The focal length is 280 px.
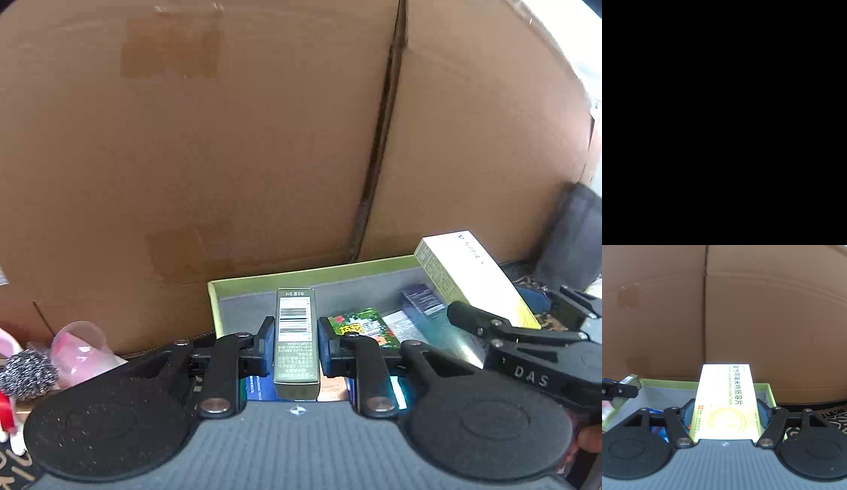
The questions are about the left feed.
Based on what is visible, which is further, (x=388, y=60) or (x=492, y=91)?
(x=492, y=91)

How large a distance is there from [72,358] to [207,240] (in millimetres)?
194

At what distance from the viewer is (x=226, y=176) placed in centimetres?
19.8

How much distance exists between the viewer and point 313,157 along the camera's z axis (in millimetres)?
217

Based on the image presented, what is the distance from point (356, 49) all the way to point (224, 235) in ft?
0.612

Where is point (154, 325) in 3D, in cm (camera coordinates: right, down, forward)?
(-14.1, 6.8, 24.3)

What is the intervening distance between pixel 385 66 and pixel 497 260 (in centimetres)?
40.2

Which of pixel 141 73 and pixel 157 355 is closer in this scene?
pixel 157 355

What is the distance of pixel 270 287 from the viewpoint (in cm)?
23.3

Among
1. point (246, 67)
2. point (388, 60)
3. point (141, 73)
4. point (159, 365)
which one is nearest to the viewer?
point (159, 365)

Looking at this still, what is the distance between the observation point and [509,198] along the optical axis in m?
0.330

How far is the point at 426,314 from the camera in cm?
26.4

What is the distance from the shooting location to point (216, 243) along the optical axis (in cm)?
22.6

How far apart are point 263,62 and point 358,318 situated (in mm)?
241

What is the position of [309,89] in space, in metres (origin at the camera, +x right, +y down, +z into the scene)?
(0.008, -0.122, 0.182)

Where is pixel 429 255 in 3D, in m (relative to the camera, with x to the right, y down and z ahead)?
(0.101, 0.000, 0.200)

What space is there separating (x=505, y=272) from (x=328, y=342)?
0.500 meters

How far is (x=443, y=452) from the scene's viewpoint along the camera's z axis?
38mm

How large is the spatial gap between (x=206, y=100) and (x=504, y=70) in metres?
0.329

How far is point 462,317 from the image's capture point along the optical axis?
159 mm

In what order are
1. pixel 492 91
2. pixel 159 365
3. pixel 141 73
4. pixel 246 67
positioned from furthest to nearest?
1. pixel 492 91
2. pixel 246 67
3. pixel 141 73
4. pixel 159 365

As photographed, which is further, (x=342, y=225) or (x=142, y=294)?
(x=342, y=225)

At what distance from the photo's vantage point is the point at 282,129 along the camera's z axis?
0.194 meters
